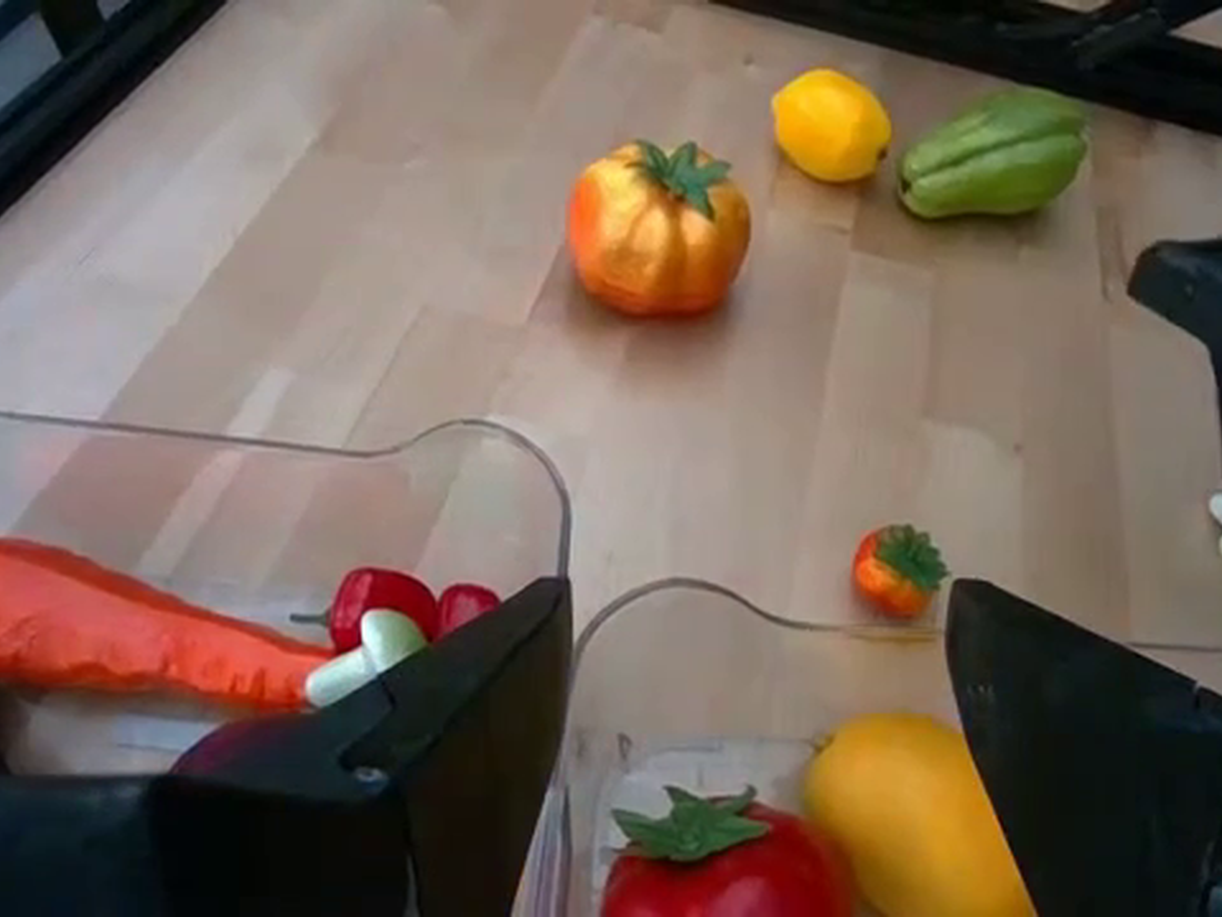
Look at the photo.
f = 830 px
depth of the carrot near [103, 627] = 9.7 inches.
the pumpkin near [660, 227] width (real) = 3.1 inches.
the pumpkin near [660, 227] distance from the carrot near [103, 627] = 9.5 inches.
